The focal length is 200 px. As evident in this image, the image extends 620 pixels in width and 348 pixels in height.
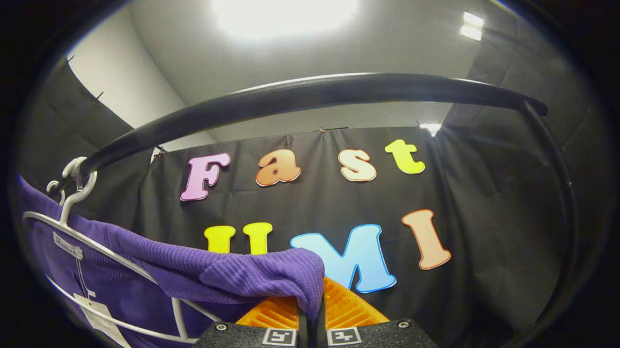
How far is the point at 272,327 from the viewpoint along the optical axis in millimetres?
69

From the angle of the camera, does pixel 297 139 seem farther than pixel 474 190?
Yes

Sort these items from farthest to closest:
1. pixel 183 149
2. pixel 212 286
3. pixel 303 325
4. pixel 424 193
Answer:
1. pixel 183 149
2. pixel 424 193
3. pixel 212 286
4. pixel 303 325

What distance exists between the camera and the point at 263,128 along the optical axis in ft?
9.572

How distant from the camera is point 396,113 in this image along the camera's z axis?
2640 mm

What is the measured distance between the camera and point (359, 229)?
27.94 inches

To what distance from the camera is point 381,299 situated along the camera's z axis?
19.90 inches

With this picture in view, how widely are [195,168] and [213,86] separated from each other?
177.7 centimetres

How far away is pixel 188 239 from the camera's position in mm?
721

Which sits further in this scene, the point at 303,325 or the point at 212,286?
the point at 212,286

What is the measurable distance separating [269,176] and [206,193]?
1.102 ft

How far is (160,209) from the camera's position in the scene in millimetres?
809

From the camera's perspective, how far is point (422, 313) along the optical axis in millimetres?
440

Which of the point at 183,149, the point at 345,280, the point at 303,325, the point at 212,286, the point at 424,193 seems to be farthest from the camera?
the point at 183,149

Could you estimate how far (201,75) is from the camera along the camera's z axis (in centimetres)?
188.4

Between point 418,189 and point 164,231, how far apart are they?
1252mm

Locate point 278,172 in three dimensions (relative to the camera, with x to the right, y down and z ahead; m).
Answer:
(-0.154, -0.009, 0.964)

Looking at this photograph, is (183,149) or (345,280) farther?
(183,149)

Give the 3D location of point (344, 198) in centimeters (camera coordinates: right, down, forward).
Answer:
(14.9, 11.6, 82.2)

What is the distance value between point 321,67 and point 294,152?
161.1cm

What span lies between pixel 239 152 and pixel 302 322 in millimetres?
1111

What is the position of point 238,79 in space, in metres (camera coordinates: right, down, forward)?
(-0.883, -1.343, 2.068)

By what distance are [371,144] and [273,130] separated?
2188 mm
